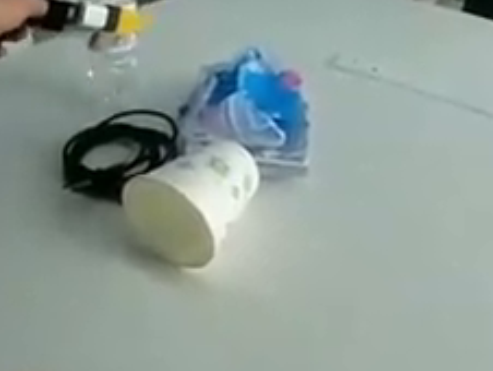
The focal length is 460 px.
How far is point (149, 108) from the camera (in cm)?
49.3
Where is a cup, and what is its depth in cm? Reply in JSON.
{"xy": [184, 206], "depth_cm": 28.1}
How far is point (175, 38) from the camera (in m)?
0.68
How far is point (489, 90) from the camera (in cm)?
61.8
